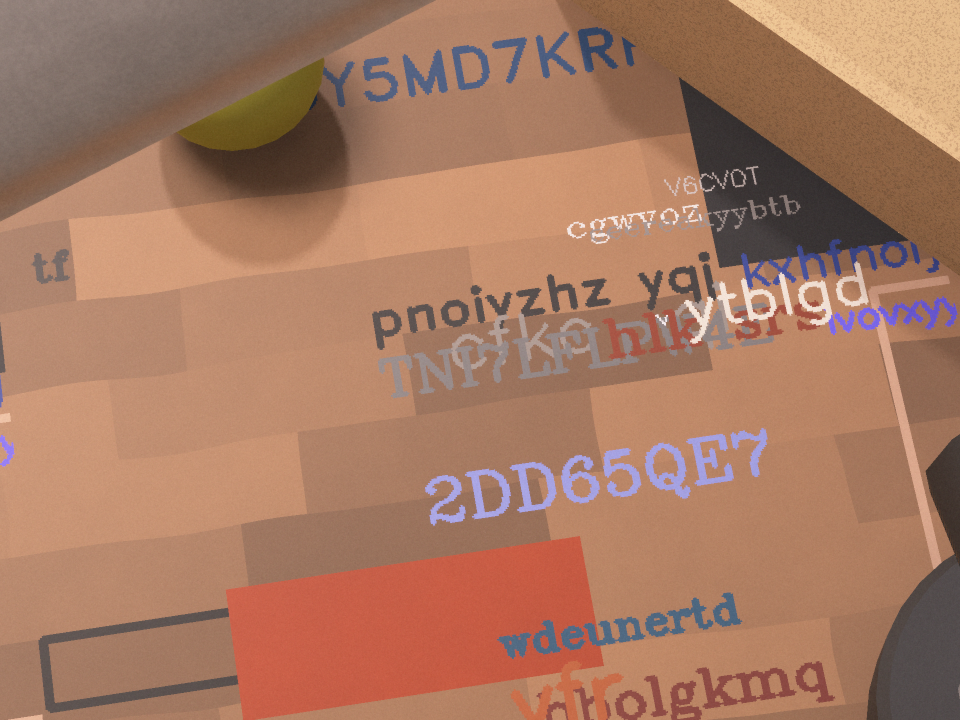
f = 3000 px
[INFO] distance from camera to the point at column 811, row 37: 42 inches.
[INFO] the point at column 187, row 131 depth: 43 inches.
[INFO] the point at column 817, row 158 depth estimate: 44 inches.
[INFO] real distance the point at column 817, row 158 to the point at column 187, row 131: 9 inches.
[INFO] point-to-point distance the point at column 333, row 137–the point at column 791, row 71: 7 inches.
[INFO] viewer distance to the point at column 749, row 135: 45 inches.
